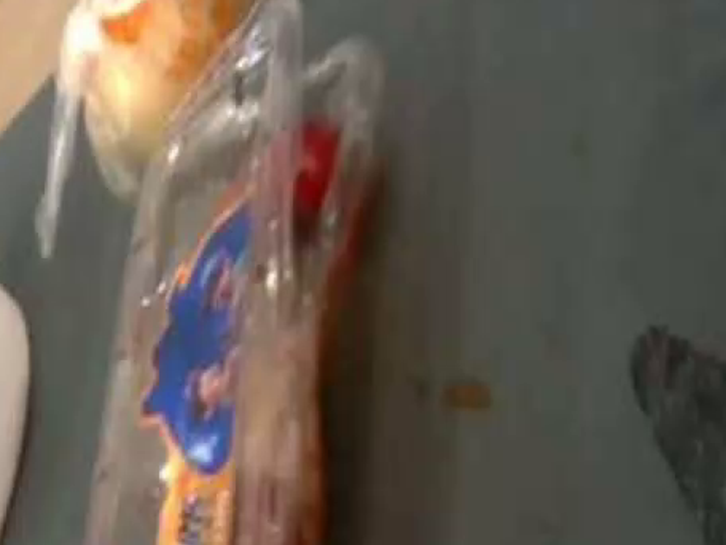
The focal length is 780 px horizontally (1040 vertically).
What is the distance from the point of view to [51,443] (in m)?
0.352

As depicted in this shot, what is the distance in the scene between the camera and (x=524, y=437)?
201mm

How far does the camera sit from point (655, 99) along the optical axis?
210 millimetres

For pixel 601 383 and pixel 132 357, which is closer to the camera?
pixel 601 383

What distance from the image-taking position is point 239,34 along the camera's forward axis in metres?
0.304

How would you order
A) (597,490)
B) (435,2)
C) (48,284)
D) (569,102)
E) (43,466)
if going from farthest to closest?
(48,284) > (43,466) > (435,2) > (569,102) > (597,490)

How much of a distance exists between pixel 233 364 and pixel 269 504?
0.122ft

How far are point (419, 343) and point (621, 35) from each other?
0.081m

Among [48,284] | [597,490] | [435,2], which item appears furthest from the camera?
[48,284]

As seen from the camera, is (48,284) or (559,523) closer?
(559,523)

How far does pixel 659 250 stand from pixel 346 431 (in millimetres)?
94

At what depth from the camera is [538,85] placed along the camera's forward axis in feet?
0.771

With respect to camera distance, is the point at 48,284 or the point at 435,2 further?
the point at 48,284

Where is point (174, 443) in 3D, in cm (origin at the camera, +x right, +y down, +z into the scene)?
(-5.6, 3.9, 22.5)

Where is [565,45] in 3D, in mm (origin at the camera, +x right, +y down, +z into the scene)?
(56, -47, 234)

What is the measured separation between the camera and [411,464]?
21.9cm

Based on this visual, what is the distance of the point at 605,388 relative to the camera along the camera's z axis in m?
0.192

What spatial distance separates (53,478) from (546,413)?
0.242 m

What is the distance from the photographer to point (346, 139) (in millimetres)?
258

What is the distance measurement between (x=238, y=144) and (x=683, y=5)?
134 millimetres

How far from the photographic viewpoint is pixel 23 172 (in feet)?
1.691

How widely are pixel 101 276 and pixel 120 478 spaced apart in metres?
0.152

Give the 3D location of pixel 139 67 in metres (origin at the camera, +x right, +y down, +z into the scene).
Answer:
(-0.095, -0.065, 0.324)
